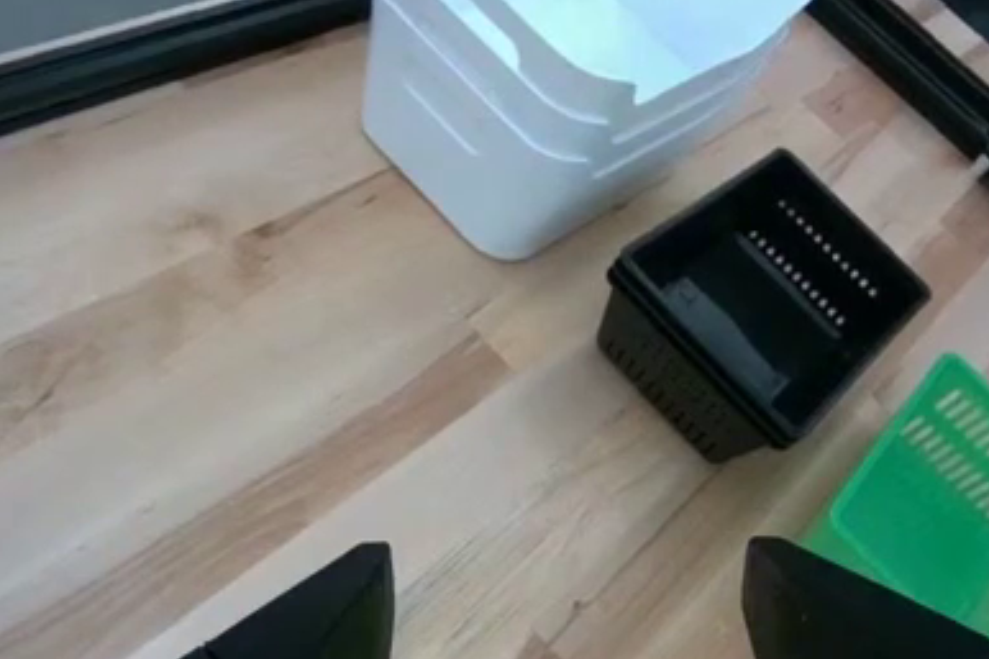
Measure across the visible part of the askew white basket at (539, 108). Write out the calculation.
Real size ≈ 20.7 cm
Opposite edges: (365, 111), (731, 111)
Apparent size = 731 - 365 = 366 px
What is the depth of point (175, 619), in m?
0.300
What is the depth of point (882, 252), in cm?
44.6
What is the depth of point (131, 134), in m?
0.393
